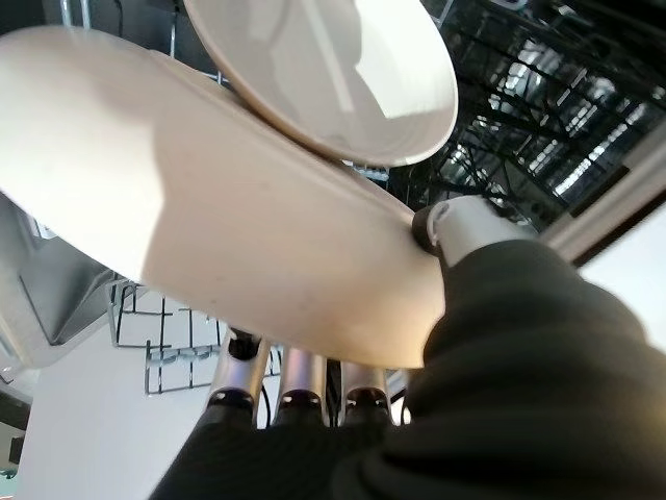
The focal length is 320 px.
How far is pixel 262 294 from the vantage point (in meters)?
0.081

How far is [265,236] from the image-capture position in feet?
0.262

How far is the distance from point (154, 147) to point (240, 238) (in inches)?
1.14

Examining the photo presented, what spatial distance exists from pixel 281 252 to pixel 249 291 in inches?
0.50

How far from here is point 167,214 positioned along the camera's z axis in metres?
0.075

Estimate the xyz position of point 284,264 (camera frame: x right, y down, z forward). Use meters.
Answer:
(-0.010, 0.003, 0.081)

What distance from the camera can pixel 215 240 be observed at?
7.8 centimetres

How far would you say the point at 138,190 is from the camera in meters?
0.074

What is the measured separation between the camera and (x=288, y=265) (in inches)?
3.20

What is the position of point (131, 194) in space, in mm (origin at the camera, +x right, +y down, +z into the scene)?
(-45, -14, 74)

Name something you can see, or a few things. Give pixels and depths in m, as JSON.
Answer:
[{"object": "beige plate", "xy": [208, 208], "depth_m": 0.077}]

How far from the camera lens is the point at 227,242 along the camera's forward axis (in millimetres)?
78

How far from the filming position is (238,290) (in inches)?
3.13
